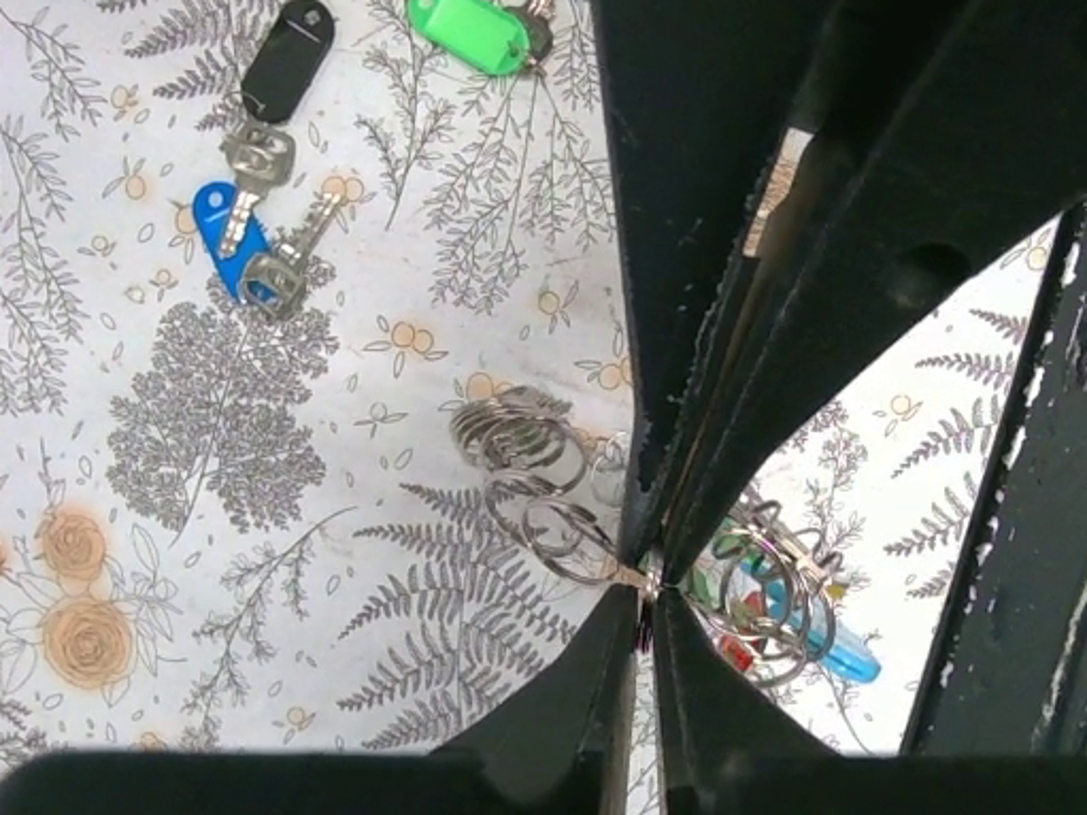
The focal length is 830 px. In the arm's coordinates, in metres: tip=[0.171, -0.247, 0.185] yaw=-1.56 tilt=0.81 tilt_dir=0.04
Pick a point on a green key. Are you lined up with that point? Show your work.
Green key: pixel (449, 13)
Going straight down, the gripper lands at: (663, 512)
Offset right in the picture: about -0.079 m
Offset up in the picture: about 0.185 m
Picture right, in the arm's axes = (cos(yaw), sin(yaw)) = (cos(-1.56), sin(-1.56)) = (0.011, -1.000)
Picture up, in the arm's axes = (-sin(yaw), cos(yaw)) = (1.000, 0.011)
Move = offset right * picture right + offset up * picture up = -0.079 * (0.011, -1.000) + 0.185 * (1.000, 0.011) = (0.184, 0.081) m
Target = tip + move = (0.171, -0.247) + (0.184, 0.081) = (0.355, -0.166) m
Distance to move = sqrt(0.184^2 + 0.081^2) = 0.201 m
Lined up (within 0.02 m)? 0.201 >= 0.02, so no
